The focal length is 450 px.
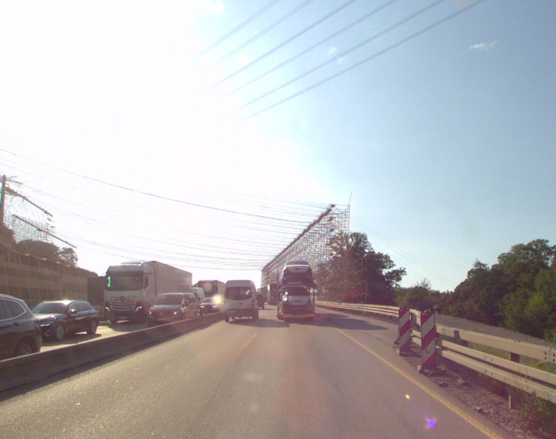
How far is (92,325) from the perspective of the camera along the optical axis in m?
19.1

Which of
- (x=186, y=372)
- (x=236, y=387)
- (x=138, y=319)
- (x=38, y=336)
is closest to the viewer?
(x=236, y=387)

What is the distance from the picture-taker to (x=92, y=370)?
9.45 metres

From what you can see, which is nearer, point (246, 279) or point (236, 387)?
point (236, 387)

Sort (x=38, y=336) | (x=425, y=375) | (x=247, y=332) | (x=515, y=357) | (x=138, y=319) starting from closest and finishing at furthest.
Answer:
1. (x=515, y=357)
2. (x=425, y=375)
3. (x=38, y=336)
4. (x=247, y=332)
5. (x=138, y=319)

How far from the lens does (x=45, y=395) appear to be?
7.11m

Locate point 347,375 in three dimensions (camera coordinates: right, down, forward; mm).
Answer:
(1364, 2963, 8296)

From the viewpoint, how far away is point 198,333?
19454 mm

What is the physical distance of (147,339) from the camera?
14.8 m

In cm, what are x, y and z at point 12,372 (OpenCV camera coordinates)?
(-462, 263, 763)

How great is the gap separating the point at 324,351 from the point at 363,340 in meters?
3.33

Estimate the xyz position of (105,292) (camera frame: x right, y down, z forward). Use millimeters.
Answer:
(-10387, 4419, 27105)

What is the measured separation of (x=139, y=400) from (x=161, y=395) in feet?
1.37

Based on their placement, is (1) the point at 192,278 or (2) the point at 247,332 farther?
(1) the point at 192,278

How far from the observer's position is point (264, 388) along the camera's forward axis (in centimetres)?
716

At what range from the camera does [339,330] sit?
19.2 metres

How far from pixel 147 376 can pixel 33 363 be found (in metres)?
2.10

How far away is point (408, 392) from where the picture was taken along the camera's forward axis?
262 inches

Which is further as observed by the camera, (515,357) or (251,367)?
(251,367)

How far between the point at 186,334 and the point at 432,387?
529 inches

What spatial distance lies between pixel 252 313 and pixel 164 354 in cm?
1479

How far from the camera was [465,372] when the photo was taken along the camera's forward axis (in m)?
8.43

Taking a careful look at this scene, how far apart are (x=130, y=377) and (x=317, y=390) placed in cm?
392
